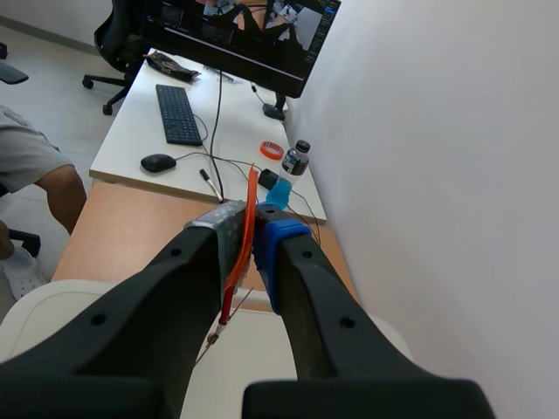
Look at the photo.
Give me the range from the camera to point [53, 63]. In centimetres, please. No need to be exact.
239 centimetres
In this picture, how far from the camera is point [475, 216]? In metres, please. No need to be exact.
0.63 metres
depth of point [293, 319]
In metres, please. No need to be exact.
0.09 metres
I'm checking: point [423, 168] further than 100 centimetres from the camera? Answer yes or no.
no
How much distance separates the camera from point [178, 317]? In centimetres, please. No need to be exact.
8 centimetres
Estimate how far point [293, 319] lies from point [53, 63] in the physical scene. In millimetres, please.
3022 millimetres
